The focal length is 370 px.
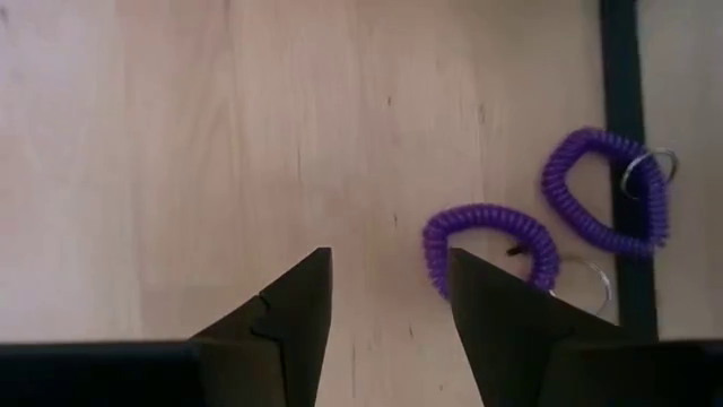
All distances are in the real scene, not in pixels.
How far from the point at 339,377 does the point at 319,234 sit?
0.06 metres

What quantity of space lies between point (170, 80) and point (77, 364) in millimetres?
146

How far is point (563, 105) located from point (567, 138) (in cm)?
1.5

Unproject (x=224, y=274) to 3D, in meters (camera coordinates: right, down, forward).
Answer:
(-0.058, 0.031, 0.158)

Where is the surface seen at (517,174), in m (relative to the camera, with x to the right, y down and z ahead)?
(0.070, -0.012, 0.163)

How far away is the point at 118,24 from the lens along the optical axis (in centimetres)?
15.1

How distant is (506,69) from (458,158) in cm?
4.4

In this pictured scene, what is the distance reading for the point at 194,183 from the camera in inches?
6.12

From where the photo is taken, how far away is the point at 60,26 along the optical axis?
0.494 ft

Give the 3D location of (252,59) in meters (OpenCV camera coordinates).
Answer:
(-0.045, -0.060, 0.155)

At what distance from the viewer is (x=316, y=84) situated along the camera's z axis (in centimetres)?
15.6

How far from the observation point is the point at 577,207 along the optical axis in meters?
0.16

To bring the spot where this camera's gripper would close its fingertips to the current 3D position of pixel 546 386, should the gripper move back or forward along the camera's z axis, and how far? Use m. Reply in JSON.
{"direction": "back", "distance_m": 0.049}

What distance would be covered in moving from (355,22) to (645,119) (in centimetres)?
13.5

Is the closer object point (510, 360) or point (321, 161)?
point (510, 360)

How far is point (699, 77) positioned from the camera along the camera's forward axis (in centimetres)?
16.2

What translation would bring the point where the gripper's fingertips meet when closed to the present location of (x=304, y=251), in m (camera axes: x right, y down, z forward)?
(-0.034, 0.003, 0.050)

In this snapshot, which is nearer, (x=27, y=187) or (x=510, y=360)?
(x=510, y=360)

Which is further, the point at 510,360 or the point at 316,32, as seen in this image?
the point at 316,32

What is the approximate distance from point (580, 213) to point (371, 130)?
9.7 cm

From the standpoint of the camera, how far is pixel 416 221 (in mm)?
161

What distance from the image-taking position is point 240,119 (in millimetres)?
155

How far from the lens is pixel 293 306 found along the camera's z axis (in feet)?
0.23

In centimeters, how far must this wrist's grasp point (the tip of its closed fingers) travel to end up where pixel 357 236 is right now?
5.2

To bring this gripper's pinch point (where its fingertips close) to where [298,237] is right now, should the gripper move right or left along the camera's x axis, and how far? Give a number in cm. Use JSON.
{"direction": "left", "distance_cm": 3.7}
